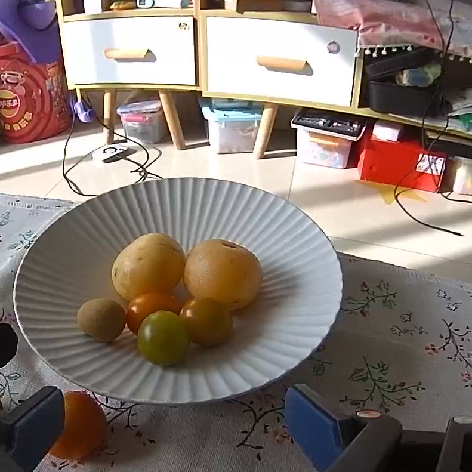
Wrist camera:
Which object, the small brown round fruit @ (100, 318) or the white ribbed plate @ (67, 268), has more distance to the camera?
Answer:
white ribbed plate
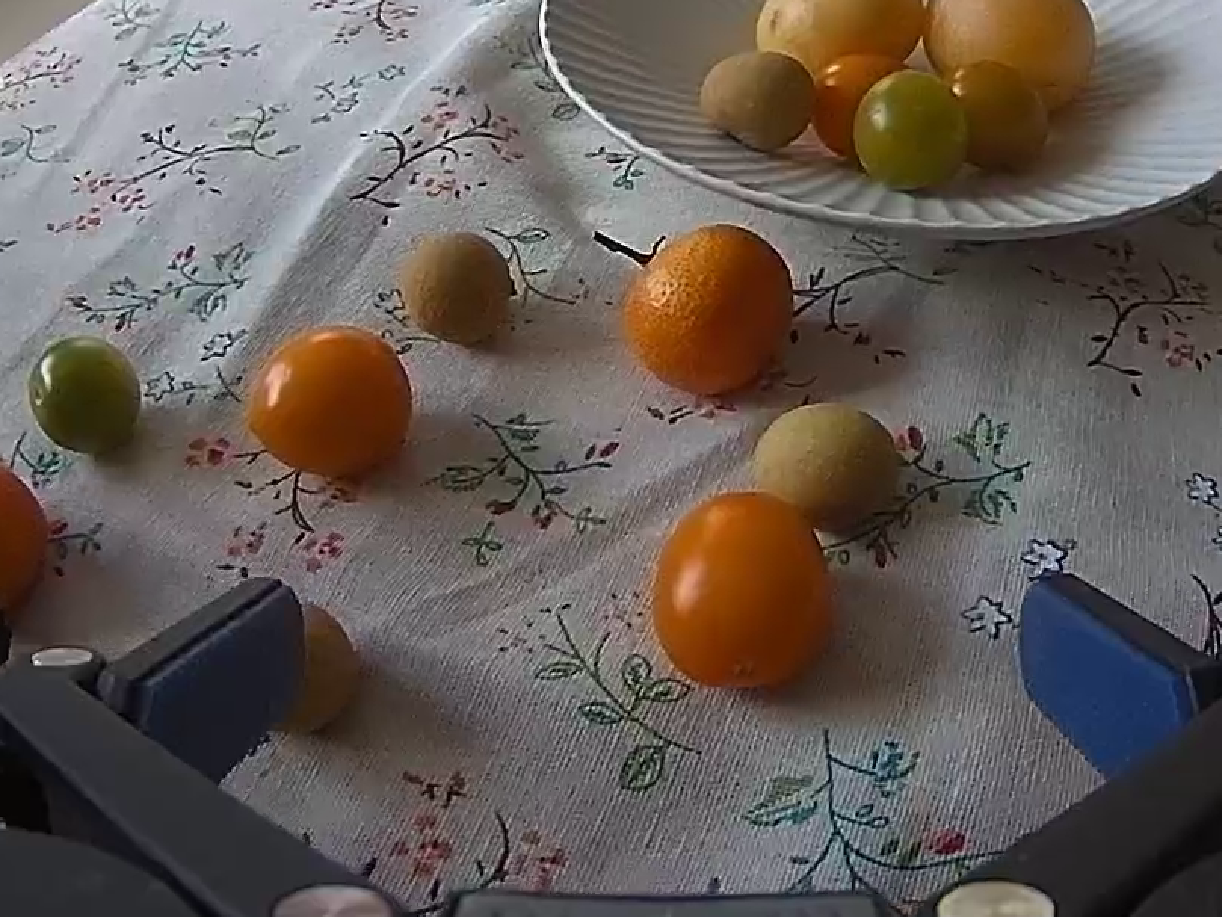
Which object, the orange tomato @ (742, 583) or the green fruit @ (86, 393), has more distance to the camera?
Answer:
green fruit
